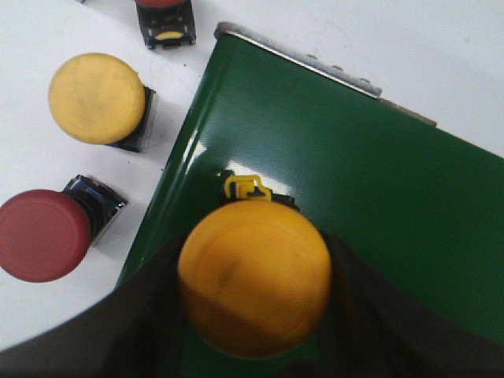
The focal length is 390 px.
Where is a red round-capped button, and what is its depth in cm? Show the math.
Position in the image: (44, 226)
Opposite edges: (45, 190), (45, 281)
Apparent size = 281 - 190 = 91 px
Real size ≈ 3.7 cm
Distance = focal length * real size / apparent size = 390 * 3.7 / 91 = 15.9 cm
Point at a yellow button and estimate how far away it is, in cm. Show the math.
Position in the image: (97, 94)
Opposite edges: (49, 98), (144, 98)
Apparent size = 144 - 49 = 95 px
Real size ≈ 3.7 cm
Distance = focal length * real size / apparent size = 390 * 3.7 / 95 = 15.2 cm
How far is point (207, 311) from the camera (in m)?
0.10
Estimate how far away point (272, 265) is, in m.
0.10
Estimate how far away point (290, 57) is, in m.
0.17
